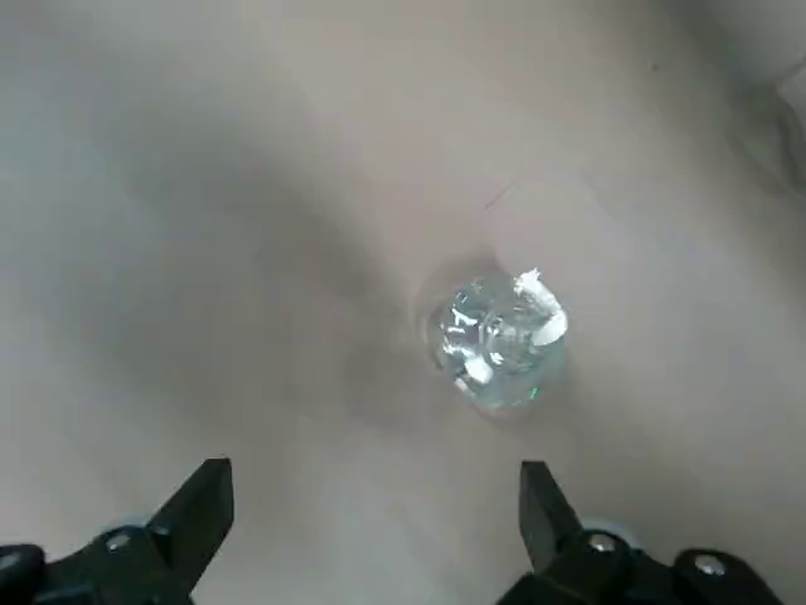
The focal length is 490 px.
Question: By how much, and which way, is the lamp seen at x=503, y=334 off to the side of the gripper?
a) 6 centimetres to the right
b) 6 centimetres to the left
Answer: a

Question: Estimate depth: the lamp seen at x=503, y=334.
a) 44 centimetres
b) 19 centimetres
c) 29 centimetres
Answer: c

Question: In the robot's wrist image, does the tool tip move up or down to aim at the lamp seen at x=503, y=334?
a) up
b) down
Answer: a

